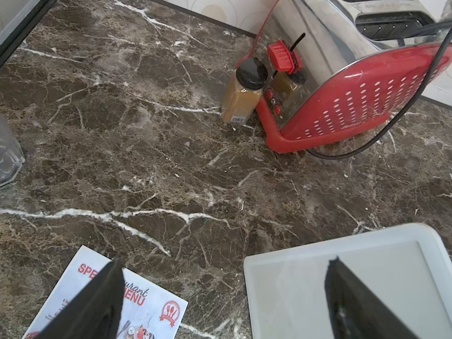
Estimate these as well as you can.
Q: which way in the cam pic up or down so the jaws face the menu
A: down
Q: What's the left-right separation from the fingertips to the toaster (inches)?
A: right by 5 inches
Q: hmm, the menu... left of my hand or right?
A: left
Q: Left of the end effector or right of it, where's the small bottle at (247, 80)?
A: right
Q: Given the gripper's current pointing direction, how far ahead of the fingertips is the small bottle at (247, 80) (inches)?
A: 11 inches
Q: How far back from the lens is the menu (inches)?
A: 11 inches
